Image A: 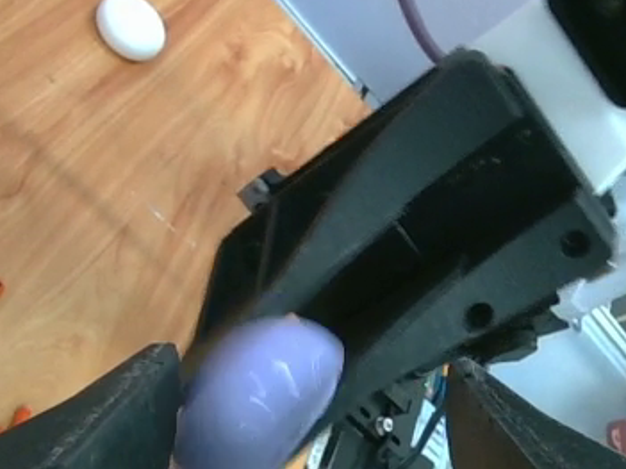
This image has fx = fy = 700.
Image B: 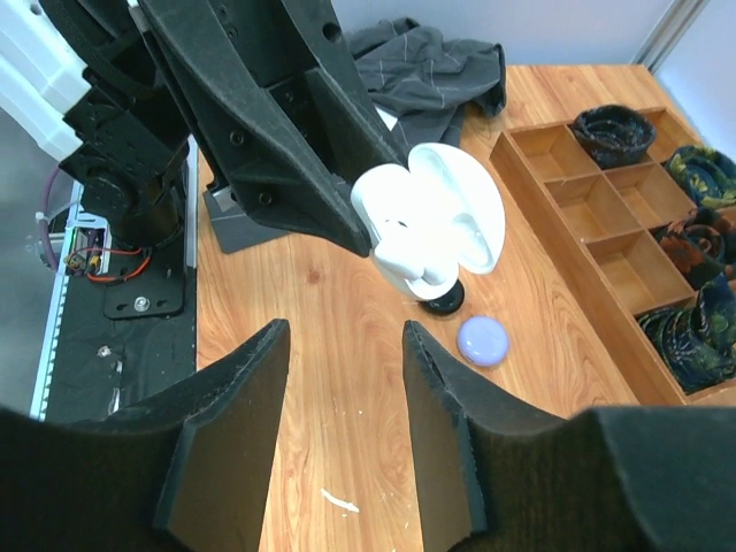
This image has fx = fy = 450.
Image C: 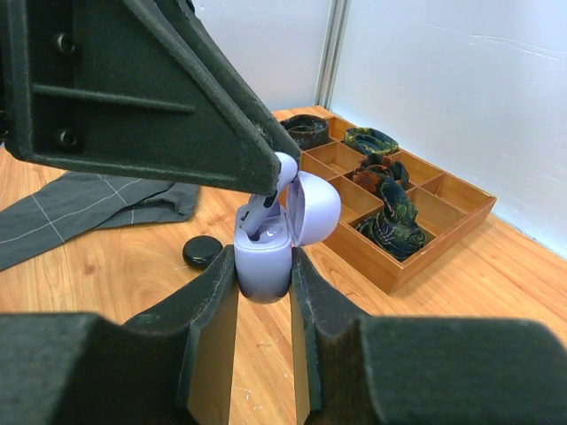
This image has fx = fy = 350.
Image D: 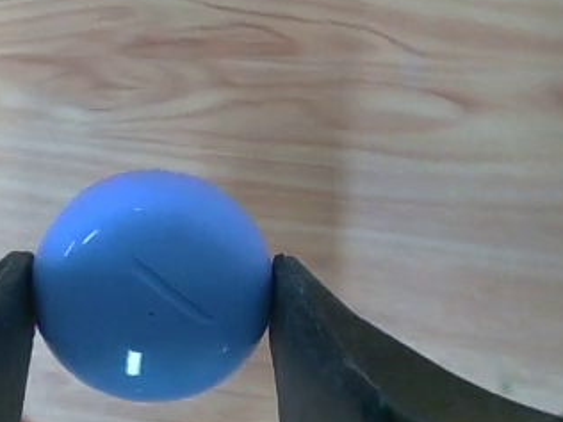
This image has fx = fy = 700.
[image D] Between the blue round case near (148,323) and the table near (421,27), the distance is 13.2 cm.
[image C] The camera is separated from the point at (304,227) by 11.6 cm.
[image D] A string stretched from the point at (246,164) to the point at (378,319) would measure 6.3 cm.
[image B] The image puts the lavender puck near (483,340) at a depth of 42.3 cm.
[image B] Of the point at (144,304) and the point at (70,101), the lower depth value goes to the point at (70,101).
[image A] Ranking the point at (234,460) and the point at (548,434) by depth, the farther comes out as the point at (234,460).
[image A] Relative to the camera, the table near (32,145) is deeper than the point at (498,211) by 20.9 cm.
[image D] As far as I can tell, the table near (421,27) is 21.4 cm from the camera.
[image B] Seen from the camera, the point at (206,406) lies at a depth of 7.8 cm.
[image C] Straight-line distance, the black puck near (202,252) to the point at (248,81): 50.8 cm.
